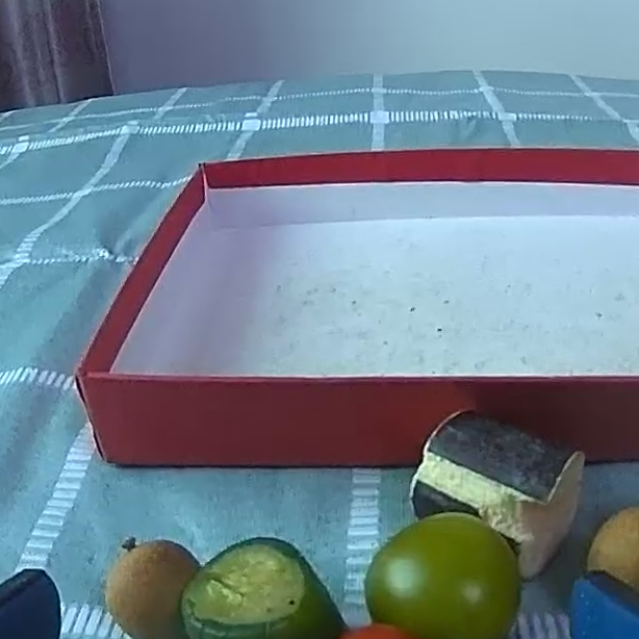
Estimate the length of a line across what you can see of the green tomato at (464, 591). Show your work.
Actual span ≈ 3.4 cm
Edge pixels: (381, 546), (516, 619)
Apparent span = √((516 - 381)² + (619 - 546)²) = 153 px
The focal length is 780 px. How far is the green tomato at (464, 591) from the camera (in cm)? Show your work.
Depth = focal length · actual span / apparent span = 780 · 3.4 / 153 = 17.3 cm
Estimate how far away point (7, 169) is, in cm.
51.3
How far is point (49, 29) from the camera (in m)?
1.189
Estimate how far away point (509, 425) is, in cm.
19.4
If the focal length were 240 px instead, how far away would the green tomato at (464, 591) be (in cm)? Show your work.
Depth = focal length · actual span / apparent span = 240 · 3.4 / 153 = 5.3 cm
